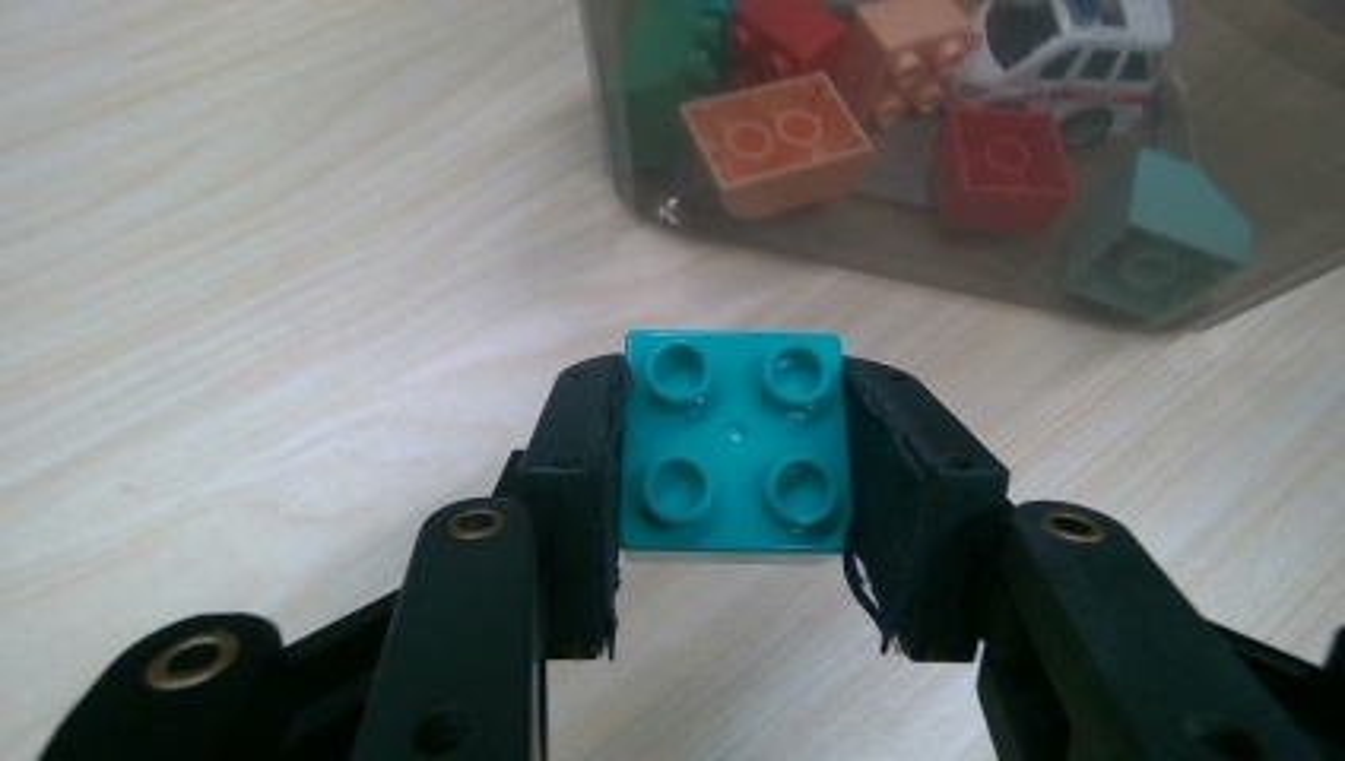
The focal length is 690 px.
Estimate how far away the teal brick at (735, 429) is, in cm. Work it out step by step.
Physical size: about 3.3 cm
Opposite edges: (735, 334), (735, 556)
Size in pixels = 556 - 334 = 222 px
Distance = focal length * physical size / size in pixels = 690 * 3.3 / 222 = 10.3 cm
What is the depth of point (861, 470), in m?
0.093
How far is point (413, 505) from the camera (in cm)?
17.7
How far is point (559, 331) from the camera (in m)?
0.200
